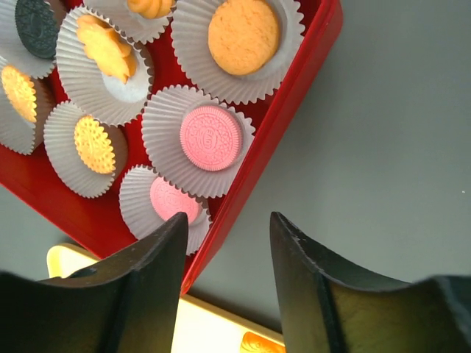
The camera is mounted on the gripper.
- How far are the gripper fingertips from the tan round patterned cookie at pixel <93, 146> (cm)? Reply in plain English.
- The distance from the fingertips to the tan round patterned cookie at pixel <93, 146> is 14.3 centimetres.
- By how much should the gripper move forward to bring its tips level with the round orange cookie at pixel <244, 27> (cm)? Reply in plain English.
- To be level with the round orange cookie at pixel <244, 27>, the gripper must still advance 8.6 centimetres.
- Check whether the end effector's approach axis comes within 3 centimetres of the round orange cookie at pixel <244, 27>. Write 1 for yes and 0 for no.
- 0
